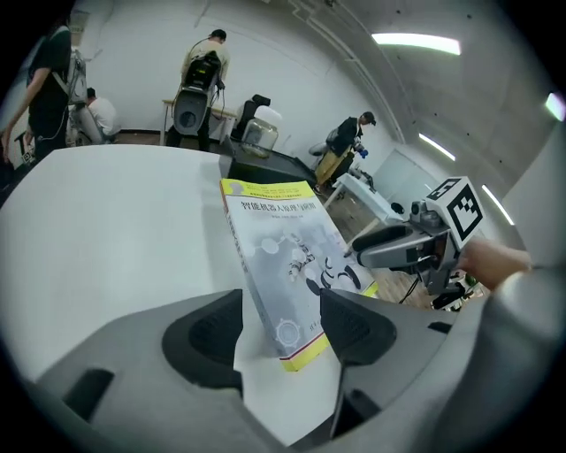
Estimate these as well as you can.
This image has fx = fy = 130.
- Tell me how far into the scene point (324, 200) sits, measured from the camera.
- About 2.61 meters.
- Camera distance of point (352, 214)?
- That's 2.88 meters.
- What depth would a depth sensor at the camera report for point (342, 233)?
- 2.10 meters, roughly.
- distance from camera to point (349, 267)?
- The camera is 0.20 meters from point (349, 267).
- Give me the depth of point (256, 263).
- Somewhere near 0.14 meters.
